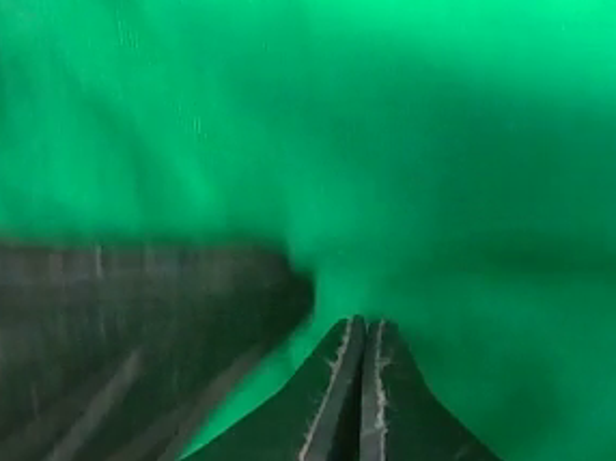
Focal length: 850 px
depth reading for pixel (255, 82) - 14.7 centimetres
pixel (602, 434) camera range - 14.3 centimetres
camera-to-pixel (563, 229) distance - 13.9 centimetres
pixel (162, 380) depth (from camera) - 15.5 centimetres
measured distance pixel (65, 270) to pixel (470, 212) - 6.9 centimetres
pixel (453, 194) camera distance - 14.2 centimetres
